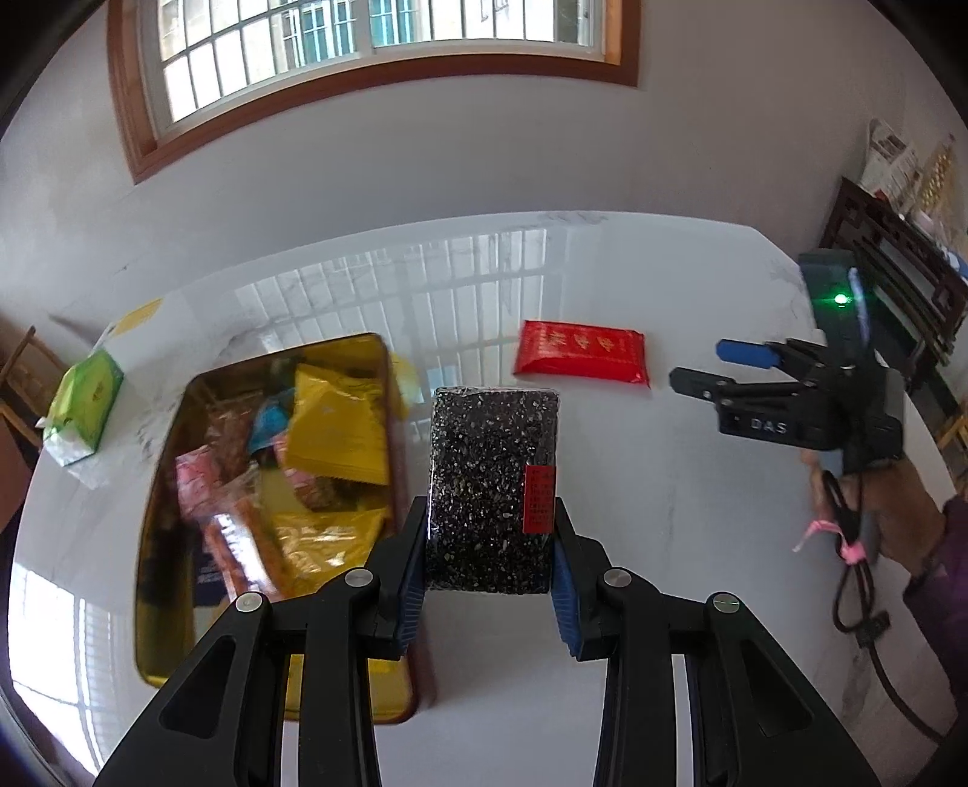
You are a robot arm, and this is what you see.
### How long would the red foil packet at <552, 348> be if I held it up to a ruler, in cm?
10.4 centimetres

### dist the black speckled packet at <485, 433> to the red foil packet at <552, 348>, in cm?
20.3 centimetres

